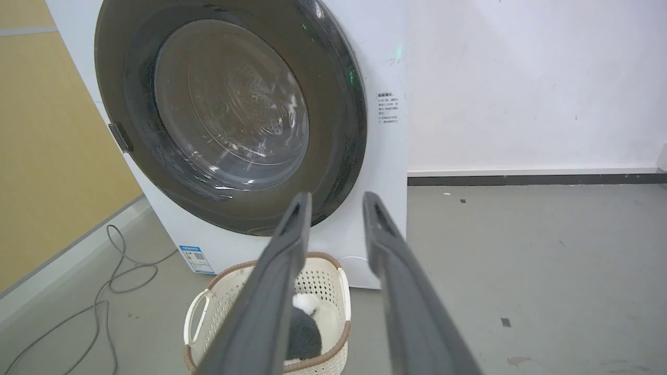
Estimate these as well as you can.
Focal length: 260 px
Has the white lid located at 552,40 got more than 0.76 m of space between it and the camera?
Not in this picture.
